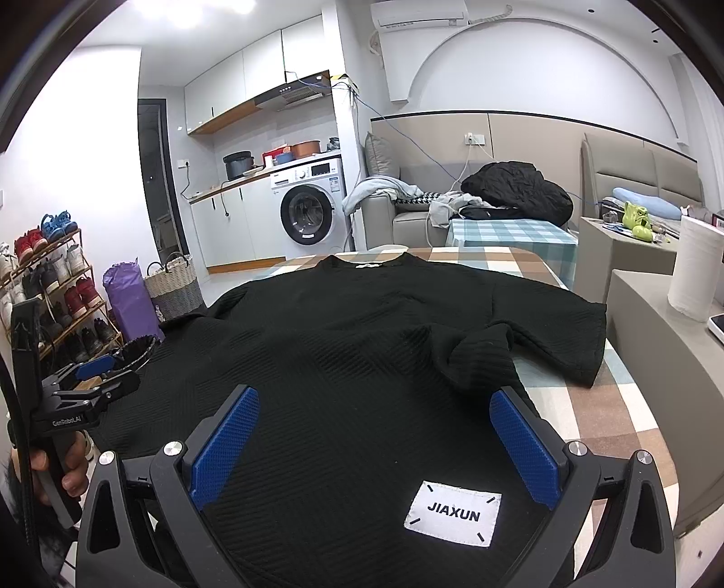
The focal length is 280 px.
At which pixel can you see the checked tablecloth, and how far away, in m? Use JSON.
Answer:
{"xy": [602, 407], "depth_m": 0.188}

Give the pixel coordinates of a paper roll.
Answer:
(692, 271)

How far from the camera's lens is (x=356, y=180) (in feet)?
7.479

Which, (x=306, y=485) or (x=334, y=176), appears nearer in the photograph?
(x=306, y=485)

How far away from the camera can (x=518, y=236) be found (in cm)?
120.9

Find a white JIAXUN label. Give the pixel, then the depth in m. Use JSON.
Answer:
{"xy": [452, 519], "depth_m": 0.128}

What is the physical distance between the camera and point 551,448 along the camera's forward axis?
6.5 centimetres

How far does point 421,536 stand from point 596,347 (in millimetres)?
271

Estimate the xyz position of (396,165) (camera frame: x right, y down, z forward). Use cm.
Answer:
(23.6, -152.3, 261.2)

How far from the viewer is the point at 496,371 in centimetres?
17.4

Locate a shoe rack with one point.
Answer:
[49, 289]

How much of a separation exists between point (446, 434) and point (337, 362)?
135 millimetres

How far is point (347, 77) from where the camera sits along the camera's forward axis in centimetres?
179.8

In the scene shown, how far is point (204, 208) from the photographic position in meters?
2.854

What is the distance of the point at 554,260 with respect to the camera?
106.4 cm

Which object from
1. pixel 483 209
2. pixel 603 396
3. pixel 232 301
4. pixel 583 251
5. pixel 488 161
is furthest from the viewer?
pixel 488 161

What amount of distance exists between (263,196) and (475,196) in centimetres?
208.6

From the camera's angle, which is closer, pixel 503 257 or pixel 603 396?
pixel 603 396

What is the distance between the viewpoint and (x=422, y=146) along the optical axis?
266.2cm

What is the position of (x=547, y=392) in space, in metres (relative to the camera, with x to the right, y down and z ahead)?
(0.169, 0.079, 0.223)

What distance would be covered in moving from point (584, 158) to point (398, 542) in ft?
12.239
